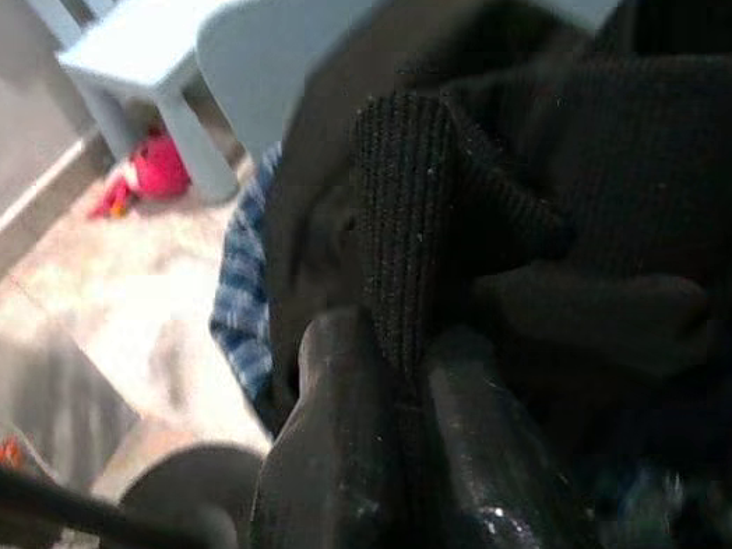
How far off is the blue checked cloth at pixel 240,299 from whoever took this picture? Give it in millimeters. Roughly is fine. Format: JSON
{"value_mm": 245}
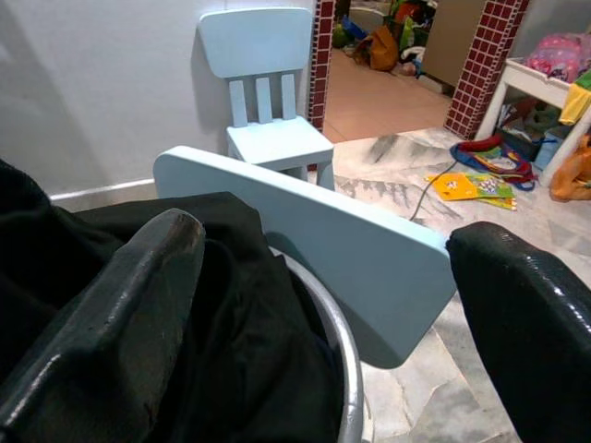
How far off is the shiny metal basin at pixel 346,370 from whoever took this picture? Give it in millimeters. Roughly is fine. Format: JSON
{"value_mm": 276}
